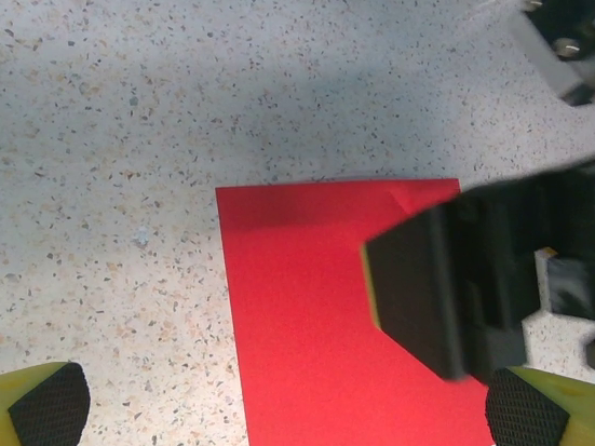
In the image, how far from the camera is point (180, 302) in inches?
8.14

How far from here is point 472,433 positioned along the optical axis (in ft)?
0.918

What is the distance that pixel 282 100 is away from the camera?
0.255 metres

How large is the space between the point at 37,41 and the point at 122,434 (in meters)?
0.188

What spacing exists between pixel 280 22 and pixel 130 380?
22.3cm

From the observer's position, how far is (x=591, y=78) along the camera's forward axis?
0.137 metres

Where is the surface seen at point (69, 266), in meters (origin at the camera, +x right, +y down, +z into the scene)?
(-0.103, 0.020, 0.186)

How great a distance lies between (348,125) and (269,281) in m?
0.117

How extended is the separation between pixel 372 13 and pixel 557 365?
309 mm

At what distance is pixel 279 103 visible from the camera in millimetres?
254

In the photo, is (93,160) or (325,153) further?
(325,153)

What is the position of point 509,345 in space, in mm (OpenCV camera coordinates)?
(66, 38, 133)

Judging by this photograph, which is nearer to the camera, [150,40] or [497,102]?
[150,40]

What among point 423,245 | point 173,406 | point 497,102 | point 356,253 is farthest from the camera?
point 497,102

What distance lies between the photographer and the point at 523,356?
13.6cm

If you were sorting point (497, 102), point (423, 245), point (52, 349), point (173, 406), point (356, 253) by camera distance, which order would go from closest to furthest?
point (423, 245) → point (52, 349) → point (173, 406) → point (356, 253) → point (497, 102)

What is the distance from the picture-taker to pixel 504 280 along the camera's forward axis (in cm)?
12.2

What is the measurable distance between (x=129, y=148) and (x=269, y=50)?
0.108 meters

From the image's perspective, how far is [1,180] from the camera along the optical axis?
17.8 cm

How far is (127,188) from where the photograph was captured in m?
0.204

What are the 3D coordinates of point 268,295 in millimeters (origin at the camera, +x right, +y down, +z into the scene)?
(-16, 39, 227)

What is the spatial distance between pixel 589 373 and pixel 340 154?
29.0 centimetres

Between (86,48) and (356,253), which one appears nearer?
(86,48)
